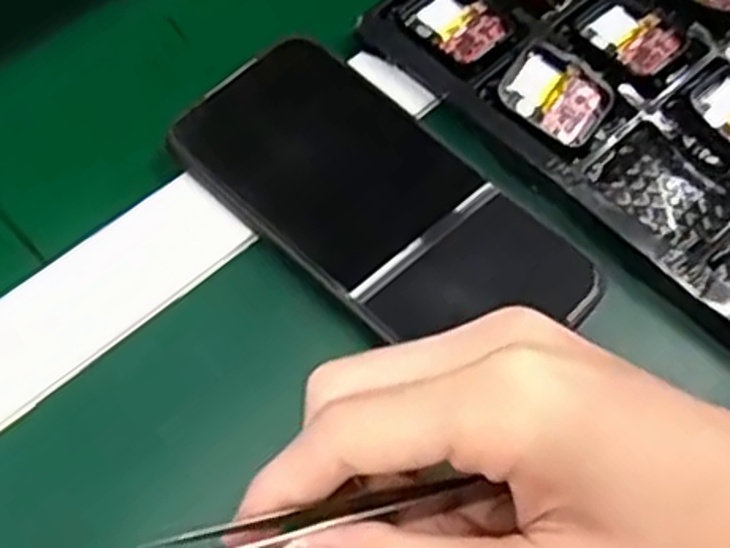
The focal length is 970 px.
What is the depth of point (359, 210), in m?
0.356
